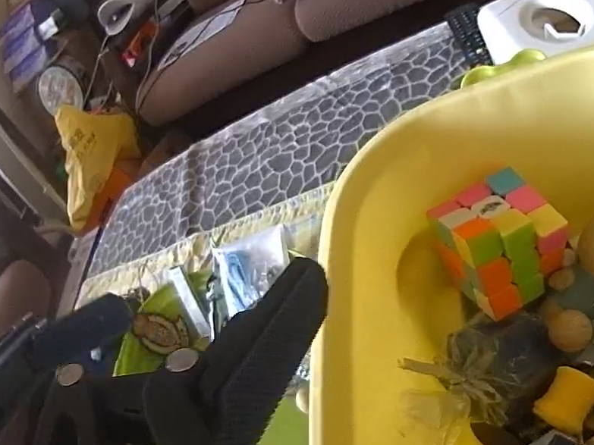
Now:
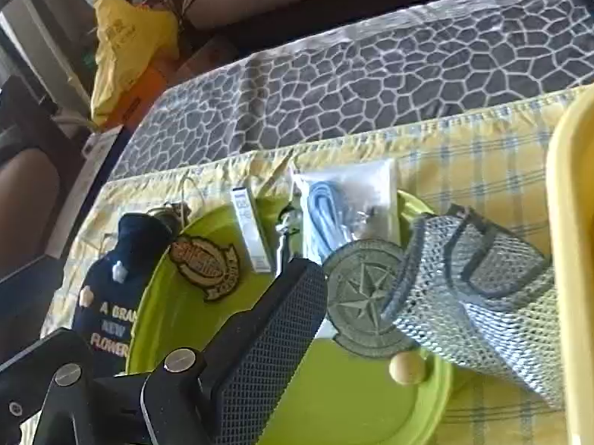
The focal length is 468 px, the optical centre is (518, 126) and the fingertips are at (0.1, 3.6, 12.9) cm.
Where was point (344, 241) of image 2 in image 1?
[253, 299]
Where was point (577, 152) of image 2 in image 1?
[347, 208]
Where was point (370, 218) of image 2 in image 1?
[271, 277]
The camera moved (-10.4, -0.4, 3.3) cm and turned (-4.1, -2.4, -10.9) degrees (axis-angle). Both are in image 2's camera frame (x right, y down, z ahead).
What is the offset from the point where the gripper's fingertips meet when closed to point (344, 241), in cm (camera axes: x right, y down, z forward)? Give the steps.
Same point in image 1: (253, 299)
Lens distortion: too large to triangulate
Depth ≈ 31.3 cm
Right of the camera ≈ -12.5 cm
Down from the camera ≈ 8.3 cm
Offset = (right, down, depth) - fingertips = (-12.5, 8.3, 31.3) - (0.1, 3.6, 12.9) = (-12.6, 4.7, 18.4) cm
Is that point where the fingertips would close? no
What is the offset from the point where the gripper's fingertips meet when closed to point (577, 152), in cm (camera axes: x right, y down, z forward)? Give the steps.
Same point in image 1: (347, 208)
Lens distortion: small
With the camera's turn undone = (347, 208) rotated by (4.1, 2.4, 10.9) degrees = (361, 142)
Parallax in x = 361 - 577 = -216 px
Pixels from centre = 361 - 518 = -157 px
Depth = (focal length · move right - pixels from centre · move ahead) / parallax = (468 · (-10.4) - (-157) · 3.3) / (-216) = (-4867.2 - (-518.1)) / (-216) = -4349.1 / (-216) = 20.1 cm
Right of the camera = (x - centre x) · depth / focal length = (577 - 518) · 20.1 / 468 = 2.5 cm
Down from the camera = (y - centre y) · depth / focal length = (152 - 126) · 20.1 / 468 = 1.1 cm
Offset = (right, down, depth) - fingertips = (2.5, 1.1, 20.1) - (0.1, 3.6, 12.9) = (2.4, -2.5, 7.2) cm
Is that point where the fingertips would close? no
